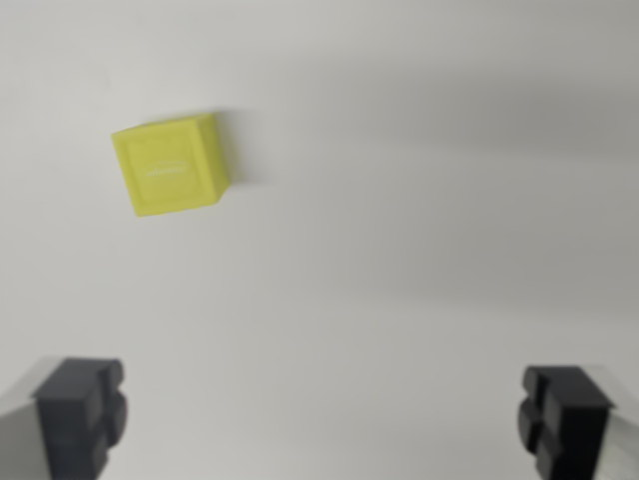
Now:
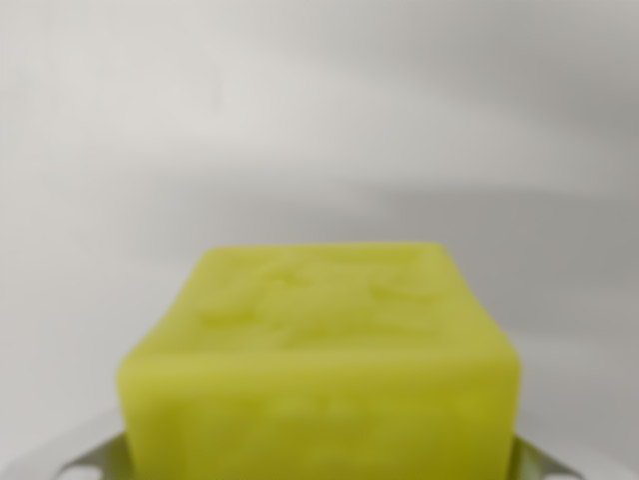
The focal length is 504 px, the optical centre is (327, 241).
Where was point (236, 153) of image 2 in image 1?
[121, 108]
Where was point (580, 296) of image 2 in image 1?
[320, 157]
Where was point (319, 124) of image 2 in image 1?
[159, 86]
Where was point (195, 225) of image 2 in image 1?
[109, 151]
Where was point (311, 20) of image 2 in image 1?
[142, 35]
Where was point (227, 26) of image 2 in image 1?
[101, 45]
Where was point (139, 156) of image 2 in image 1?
[72, 118]
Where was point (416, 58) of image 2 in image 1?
[199, 45]
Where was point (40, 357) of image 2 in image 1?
[44, 238]
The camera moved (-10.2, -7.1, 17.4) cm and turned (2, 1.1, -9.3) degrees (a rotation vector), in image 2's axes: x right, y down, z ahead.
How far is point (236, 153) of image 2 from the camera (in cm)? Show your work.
In image 1: (121, 108)
Lens distortion: small
With the camera's turn undone = (121, 108) rotated by (-2, -1.1, 9.3) degrees = (135, 94)
Parallax in x = 135 − 236 = -101 px
Pixels from centre = 135 − 327 = -192 px
Depth = (focal length × move right − pixels from centre × move ahead) / parallax = (504 × (-10.2) − (-192) × 17.4) / (-101) = (-5140.8 − (-3340.8)) / (-101) = -1800 / (-101) = 17.8 cm
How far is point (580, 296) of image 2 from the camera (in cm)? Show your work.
In image 1: (320, 157)
Lens distortion: small
With the camera's turn undone = (320, 157) rotated by (-2, -1.1, 9.3) degrees = (323, 174)
Parallax in x = 323 − 580 = -257 px
Pixels from centre = 323 − 327 = -4 px
Depth = (focal length × move right − pixels from centre × move ahead) / parallax = (504 × (-10.2) − (-4) × 17.4) / (-257) = (-5140.8 − (-69.6)) / (-257) = -5071.2 / (-257) = 19.7 cm
